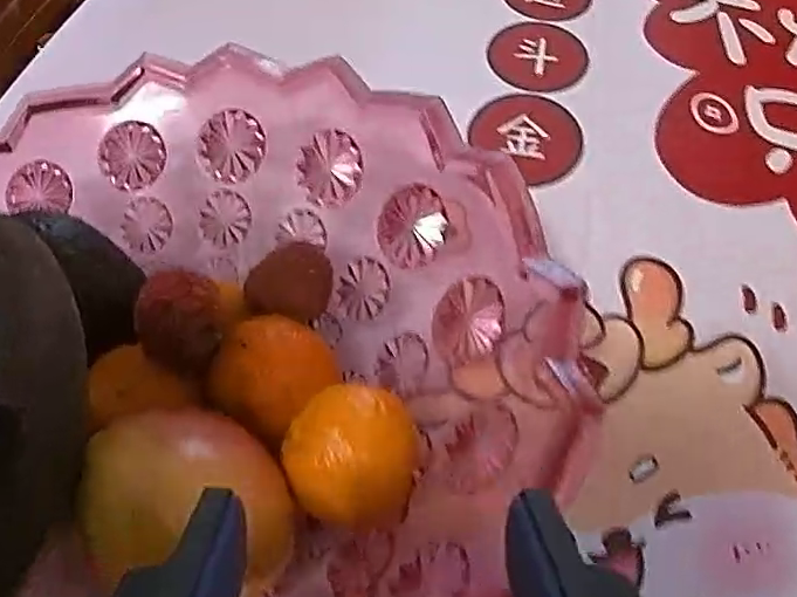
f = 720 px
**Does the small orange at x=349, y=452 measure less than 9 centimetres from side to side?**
Yes

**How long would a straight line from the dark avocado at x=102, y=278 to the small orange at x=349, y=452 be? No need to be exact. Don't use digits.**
Eleven centimetres

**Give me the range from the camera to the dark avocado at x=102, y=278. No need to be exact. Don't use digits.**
Twenty-three centimetres

